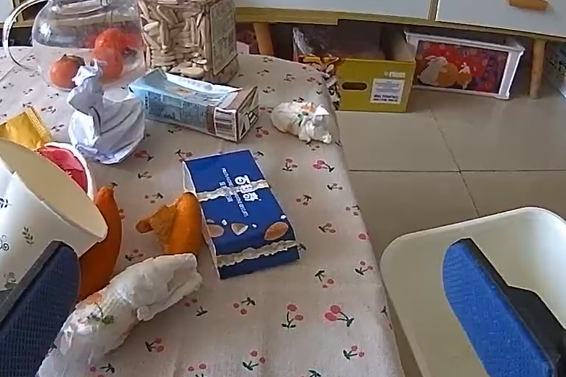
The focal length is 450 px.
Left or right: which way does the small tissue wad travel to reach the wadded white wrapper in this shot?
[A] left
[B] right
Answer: [A] left
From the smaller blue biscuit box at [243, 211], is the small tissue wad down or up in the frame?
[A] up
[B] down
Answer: [A] up
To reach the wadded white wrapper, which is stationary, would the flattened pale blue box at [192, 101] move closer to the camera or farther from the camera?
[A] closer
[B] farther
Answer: [A] closer
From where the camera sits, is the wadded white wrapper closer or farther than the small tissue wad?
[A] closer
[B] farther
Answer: [A] closer
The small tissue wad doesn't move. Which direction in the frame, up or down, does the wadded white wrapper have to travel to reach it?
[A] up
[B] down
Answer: [A] up
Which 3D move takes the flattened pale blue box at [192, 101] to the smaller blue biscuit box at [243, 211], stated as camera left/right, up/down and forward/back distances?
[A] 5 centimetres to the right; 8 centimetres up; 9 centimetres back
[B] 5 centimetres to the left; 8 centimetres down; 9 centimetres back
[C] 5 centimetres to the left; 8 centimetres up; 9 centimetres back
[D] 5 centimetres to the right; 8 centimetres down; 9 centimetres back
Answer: [D] 5 centimetres to the right; 8 centimetres down; 9 centimetres back
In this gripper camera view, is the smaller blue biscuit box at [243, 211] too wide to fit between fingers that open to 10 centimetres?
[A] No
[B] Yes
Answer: [A] No
